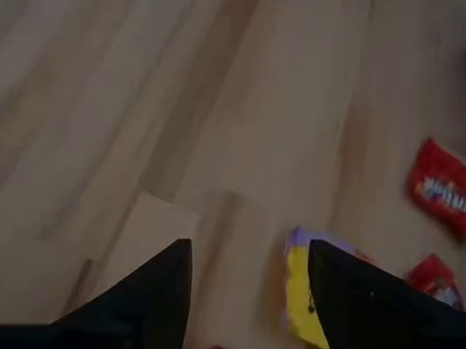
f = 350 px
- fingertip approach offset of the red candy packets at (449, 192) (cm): 18.7
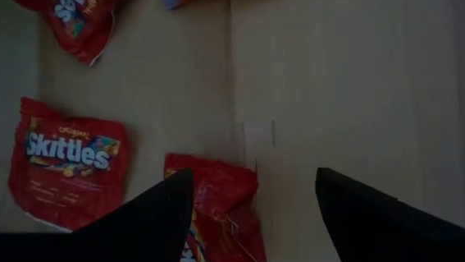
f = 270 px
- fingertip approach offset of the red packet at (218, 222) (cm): 1.0
